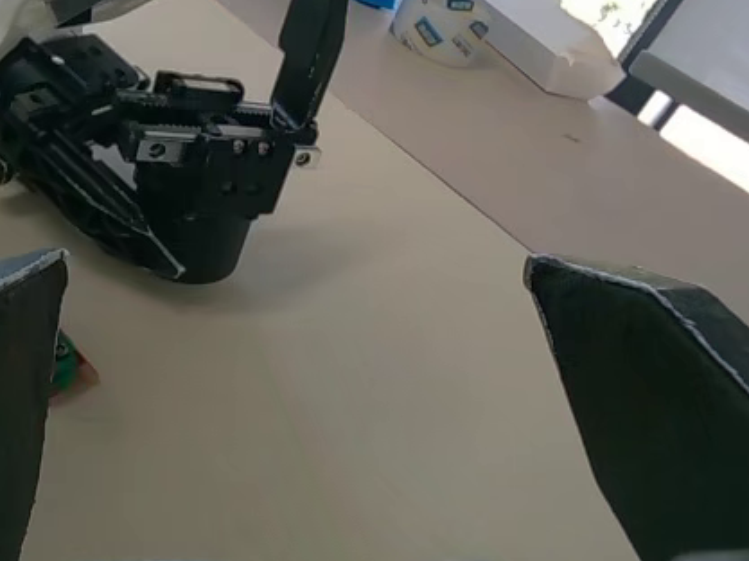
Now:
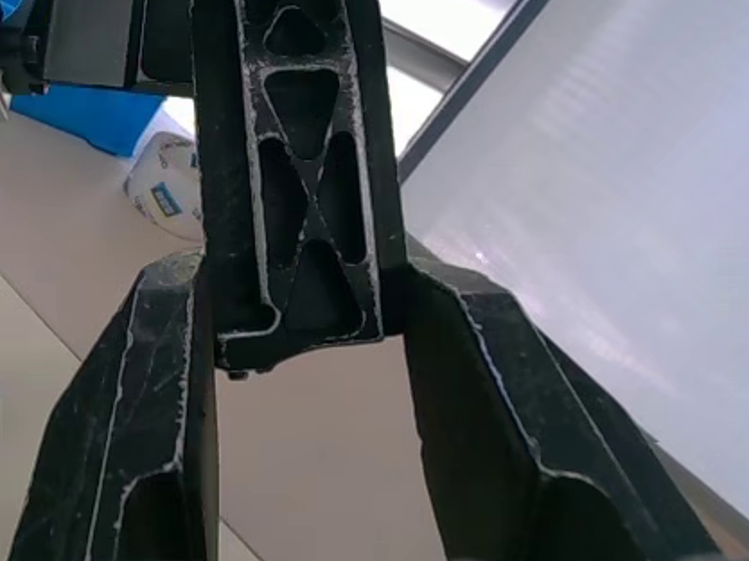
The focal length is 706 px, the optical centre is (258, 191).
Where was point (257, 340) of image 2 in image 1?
moved
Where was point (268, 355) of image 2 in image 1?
moved
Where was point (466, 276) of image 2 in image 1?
on the gripper
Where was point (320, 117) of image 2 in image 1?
moved
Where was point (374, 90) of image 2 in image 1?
moved
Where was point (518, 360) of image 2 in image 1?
on the gripper
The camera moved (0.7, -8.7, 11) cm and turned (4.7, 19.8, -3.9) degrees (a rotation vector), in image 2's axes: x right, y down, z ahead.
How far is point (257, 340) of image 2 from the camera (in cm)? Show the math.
In image 1: it moved, so can't triangulate
Depth by eye ≈ 9.0 cm
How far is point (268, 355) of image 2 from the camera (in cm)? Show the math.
In image 1: it moved, so can't triangulate
Depth by eye ≈ 9.1 cm
